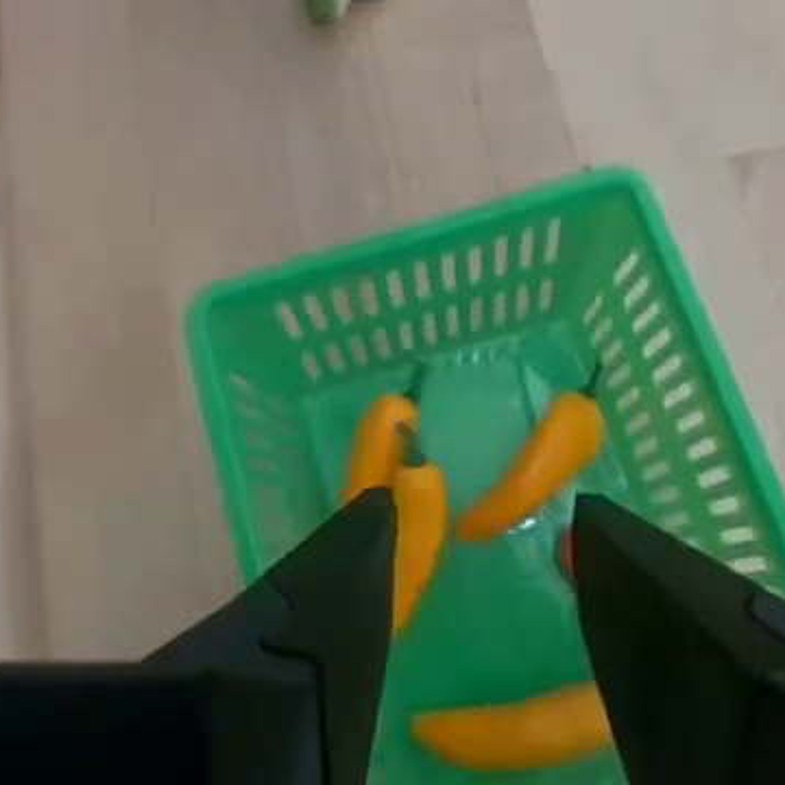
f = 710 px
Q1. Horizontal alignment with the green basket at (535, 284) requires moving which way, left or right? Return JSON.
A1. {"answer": "right"}

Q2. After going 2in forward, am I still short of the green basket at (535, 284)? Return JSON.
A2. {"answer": true}

